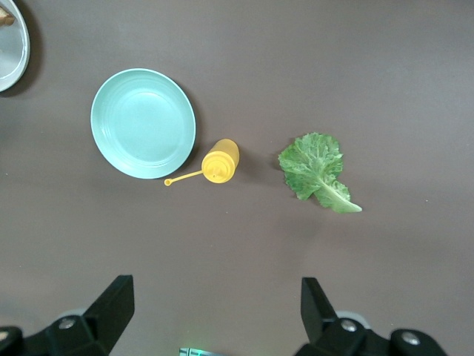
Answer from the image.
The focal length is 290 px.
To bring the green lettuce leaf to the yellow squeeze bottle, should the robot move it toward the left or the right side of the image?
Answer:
left
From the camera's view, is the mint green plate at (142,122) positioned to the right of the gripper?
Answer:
no
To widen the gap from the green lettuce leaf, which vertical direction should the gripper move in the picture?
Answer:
down
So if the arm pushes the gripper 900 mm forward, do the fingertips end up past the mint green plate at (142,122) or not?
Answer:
yes
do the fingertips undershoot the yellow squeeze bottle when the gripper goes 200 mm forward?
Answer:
yes
